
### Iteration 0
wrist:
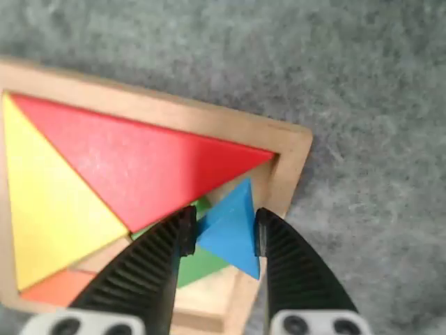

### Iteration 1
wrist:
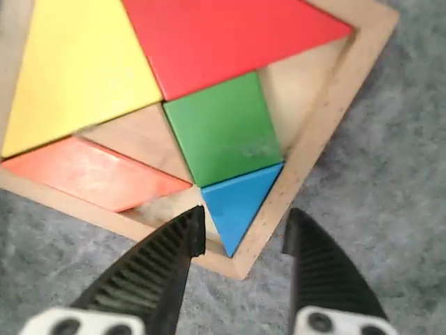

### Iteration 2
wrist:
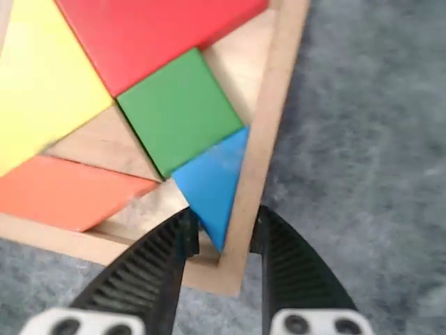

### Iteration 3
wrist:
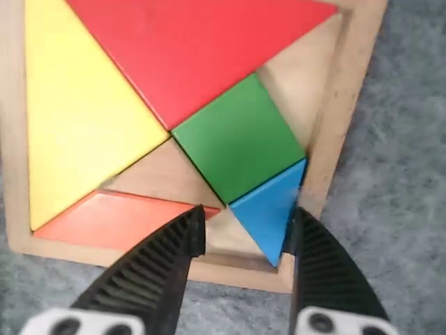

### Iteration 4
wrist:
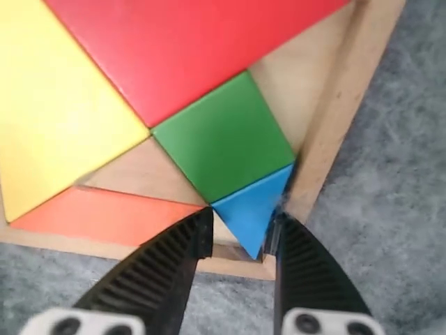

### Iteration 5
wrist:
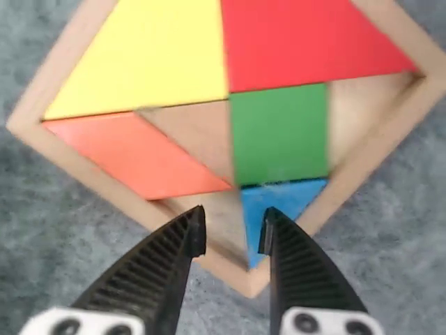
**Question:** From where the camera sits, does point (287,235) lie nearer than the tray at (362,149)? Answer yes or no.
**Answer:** yes

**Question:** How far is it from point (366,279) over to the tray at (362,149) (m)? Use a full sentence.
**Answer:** Measured point to point, point (366,279) and the tray at (362,149) are 0.062 metres apart.

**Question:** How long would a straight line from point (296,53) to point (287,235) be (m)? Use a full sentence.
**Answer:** The segment joining point (296,53) and point (287,235) has a length of 0.071 metres.

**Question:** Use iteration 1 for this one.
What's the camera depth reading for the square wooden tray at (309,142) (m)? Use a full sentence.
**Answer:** In camera coordinates, the square wooden tray at (309,142) has a depth of 0.123 metres.

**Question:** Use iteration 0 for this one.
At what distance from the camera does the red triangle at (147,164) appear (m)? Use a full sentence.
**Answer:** Relative to the camera, the red triangle at (147,164) sits at a depth of 0.123 metres.

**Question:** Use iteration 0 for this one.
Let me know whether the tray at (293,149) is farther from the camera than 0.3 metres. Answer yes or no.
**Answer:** no

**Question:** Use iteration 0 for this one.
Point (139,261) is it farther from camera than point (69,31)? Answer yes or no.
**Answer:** no

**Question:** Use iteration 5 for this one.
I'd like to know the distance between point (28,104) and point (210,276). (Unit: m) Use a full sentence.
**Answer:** Measured in 3D, the distance from point (28,104) to point (210,276) is 0.113 metres.

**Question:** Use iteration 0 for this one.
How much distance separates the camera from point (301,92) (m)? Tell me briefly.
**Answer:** In camera coordinates, point (301,92) has a depth of 0.120 metres.

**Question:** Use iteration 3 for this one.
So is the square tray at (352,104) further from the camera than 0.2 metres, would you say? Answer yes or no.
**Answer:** no

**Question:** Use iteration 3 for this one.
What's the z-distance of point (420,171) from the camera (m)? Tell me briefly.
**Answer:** Point (420,171) appears at a camera distance of 0.121 metres.

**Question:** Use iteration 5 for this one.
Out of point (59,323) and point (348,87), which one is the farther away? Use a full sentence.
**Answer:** Of point (59,323) and point (348,87), the more distant from the viewpoint is point (348,87).

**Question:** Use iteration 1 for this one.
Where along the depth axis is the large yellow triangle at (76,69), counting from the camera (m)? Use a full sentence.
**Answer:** Seen from the camera, the large yellow triangle at (76,69) lies at a depth of 0.114 metres.

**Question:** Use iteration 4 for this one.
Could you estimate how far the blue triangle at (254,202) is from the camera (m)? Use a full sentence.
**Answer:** The camera is separated from the blue triangle at (254,202) by 0.127 metres.

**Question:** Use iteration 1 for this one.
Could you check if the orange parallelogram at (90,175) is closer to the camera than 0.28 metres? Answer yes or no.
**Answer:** yes

